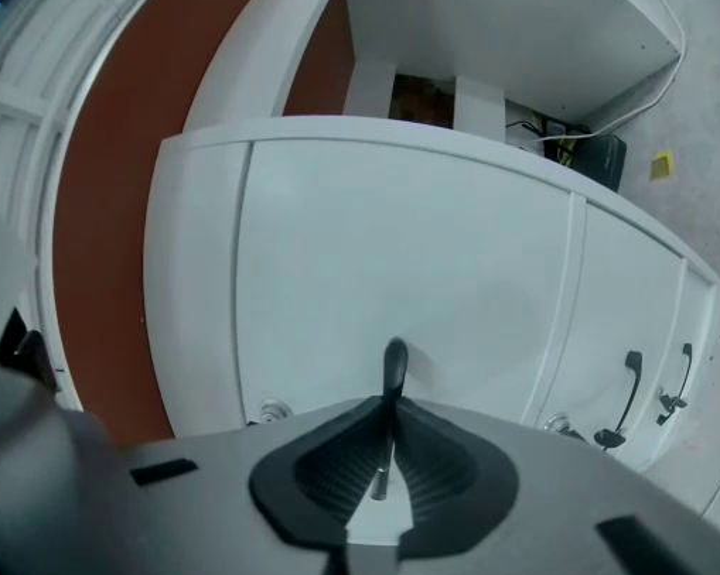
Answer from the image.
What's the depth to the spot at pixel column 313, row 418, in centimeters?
roughly 8.0 cm
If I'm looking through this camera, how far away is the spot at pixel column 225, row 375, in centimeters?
roughly 13.3 cm
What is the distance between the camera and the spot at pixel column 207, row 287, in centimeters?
roughly 13.0 cm
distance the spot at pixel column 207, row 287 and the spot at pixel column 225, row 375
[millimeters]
roughly 60 mm
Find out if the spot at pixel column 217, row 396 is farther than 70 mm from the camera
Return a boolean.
true
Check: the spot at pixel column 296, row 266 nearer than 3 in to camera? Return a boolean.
false
